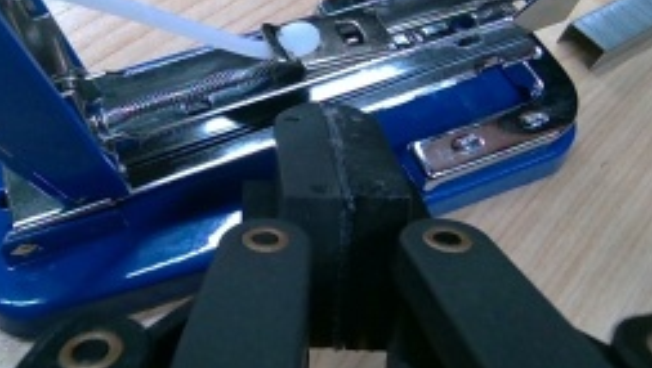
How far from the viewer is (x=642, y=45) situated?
170mm

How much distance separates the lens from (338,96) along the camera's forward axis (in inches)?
4.29

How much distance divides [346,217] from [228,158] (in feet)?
0.123

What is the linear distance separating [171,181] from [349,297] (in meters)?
0.041

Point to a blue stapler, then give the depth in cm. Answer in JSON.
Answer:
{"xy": [109, 263], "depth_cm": 9.8}

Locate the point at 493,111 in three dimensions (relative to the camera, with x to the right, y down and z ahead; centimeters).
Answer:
(3.6, -1.6, 12.6)

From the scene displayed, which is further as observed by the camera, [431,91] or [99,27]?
[99,27]

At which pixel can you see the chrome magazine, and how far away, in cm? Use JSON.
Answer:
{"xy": [390, 52], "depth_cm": 11.4}

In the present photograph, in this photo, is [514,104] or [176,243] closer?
[176,243]

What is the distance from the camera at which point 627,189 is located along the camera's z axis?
0.463 feet

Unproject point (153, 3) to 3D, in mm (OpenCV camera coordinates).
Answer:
(-48, -50, 147)

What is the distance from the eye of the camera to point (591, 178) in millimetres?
141

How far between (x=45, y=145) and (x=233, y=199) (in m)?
0.040

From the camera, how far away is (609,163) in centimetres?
14.4

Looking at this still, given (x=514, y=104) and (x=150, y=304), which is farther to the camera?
(x=514, y=104)

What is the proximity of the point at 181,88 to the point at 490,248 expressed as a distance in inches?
2.45

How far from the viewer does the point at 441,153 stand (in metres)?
0.117

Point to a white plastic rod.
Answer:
(135,16)

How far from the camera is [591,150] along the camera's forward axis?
145 millimetres

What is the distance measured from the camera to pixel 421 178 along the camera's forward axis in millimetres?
115
